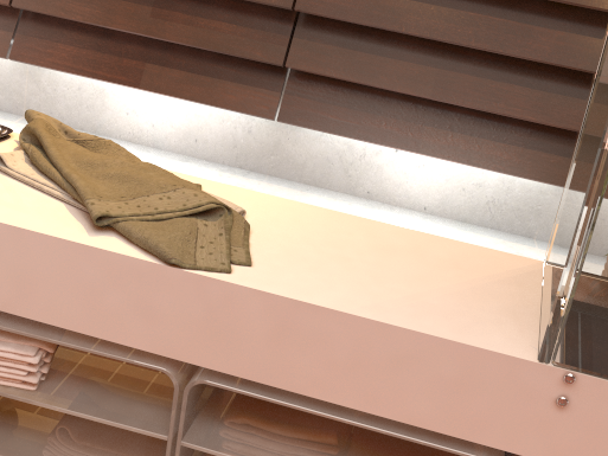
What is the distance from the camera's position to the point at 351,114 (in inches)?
136

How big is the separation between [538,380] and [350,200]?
2.25 m

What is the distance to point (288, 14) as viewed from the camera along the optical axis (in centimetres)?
344

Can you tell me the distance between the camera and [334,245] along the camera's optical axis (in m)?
1.68

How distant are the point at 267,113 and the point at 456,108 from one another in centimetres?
62

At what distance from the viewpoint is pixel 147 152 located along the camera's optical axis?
378 centimetres

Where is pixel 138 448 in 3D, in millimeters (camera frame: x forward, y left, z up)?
(1797, 284, -376)

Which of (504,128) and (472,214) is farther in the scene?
(472,214)

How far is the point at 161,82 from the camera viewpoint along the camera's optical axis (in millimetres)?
3558

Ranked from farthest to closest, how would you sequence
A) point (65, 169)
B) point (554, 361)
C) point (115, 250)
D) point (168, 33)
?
point (168, 33), point (65, 169), point (115, 250), point (554, 361)

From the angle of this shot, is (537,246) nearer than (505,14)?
No

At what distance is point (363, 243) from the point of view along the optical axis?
5.59 feet

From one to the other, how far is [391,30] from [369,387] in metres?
1.99

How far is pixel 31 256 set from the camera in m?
1.57

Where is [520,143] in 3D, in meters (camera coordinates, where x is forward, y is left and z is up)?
(3.38, -0.70, 0.27)

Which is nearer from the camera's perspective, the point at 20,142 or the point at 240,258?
the point at 240,258

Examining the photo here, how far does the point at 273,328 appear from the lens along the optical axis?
152cm

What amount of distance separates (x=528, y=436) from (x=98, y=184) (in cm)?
76

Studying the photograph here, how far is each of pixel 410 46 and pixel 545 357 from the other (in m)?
2.08

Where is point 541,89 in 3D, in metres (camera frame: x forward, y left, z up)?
(3.30, -0.74, 0.43)

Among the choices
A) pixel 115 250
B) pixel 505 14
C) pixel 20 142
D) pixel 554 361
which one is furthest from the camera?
pixel 505 14

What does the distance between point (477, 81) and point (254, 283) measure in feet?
6.54

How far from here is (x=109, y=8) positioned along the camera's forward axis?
138 inches
